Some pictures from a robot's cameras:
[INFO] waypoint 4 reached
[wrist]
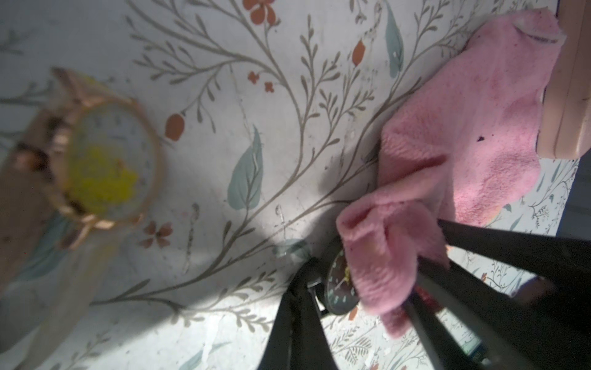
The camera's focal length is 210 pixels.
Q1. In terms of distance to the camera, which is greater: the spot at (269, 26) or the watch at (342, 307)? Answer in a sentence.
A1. Comparing the spot at (269, 26) with the watch at (342, 307), the object at greater depth is the watch at (342, 307).

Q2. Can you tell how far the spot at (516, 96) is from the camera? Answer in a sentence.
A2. The spot at (516, 96) sits 14.3 cm from the camera.

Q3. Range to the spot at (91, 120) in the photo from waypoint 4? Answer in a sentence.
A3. The distance from the camera to the spot at (91, 120) in the photo from waypoint 4 is 4.8 cm.

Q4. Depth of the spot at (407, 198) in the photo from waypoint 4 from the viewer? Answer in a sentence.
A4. The distance from the camera to the spot at (407, 198) in the photo from waypoint 4 is 10.6 cm.

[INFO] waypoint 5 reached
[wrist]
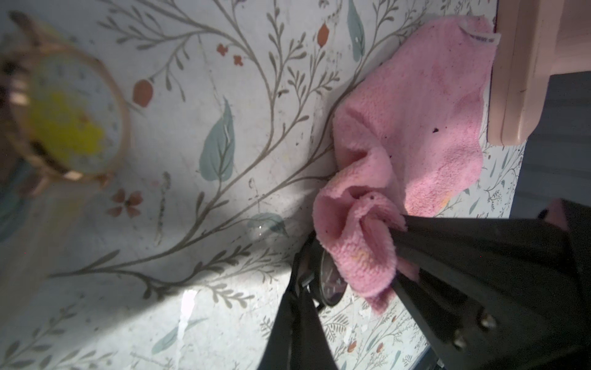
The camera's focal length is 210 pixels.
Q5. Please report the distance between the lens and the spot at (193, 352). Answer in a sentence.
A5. The range from the camera to the spot at (193, 352) is 10.5 cm.

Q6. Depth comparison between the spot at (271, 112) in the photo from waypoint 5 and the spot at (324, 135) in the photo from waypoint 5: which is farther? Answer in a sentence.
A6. Of the spot at (271, 112) in the photo from waypoint 5 and the spot at (324, 135) in the photo from waypoint 5, the camera is farther from the spot at (324, 135) in the photo from waypoint 5.

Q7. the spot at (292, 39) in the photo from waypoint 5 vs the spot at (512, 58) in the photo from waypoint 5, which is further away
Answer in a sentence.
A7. As for the spot at (292, 39) in the photo from waypoint 5 and the spot at (512, 58) in the photo from waypoint 5, the farther away is the spot at (512, 58) in the photo from waypoint 5.

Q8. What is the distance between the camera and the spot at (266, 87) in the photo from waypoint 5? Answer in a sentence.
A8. The z-distance from the camera to the spot at (266, 87) in the photo from waypoint 5 is 9.5 cm.

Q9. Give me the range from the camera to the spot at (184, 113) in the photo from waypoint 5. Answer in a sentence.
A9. The estimated depth of the spot at (184, 113) in the photo from waypoint 5 from the camera is 8.0 cm.

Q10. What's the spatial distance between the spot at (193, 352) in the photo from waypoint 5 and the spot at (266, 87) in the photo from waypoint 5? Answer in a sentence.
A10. The spot at (193, 352) in the photo from waypoint 5 and the spot at (266, 87) in the photo from waypoint 5 are 12.8 cm apart.

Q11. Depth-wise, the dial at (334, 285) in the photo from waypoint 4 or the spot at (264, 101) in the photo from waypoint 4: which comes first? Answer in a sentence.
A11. Measured from the camera, the closer of the dial at (334, 285) in the photo from waypoint 4 and the spot at (264, 101) in the photo from waypoint 4 is the spot at (264, 101) in the photo from waypoint 4.

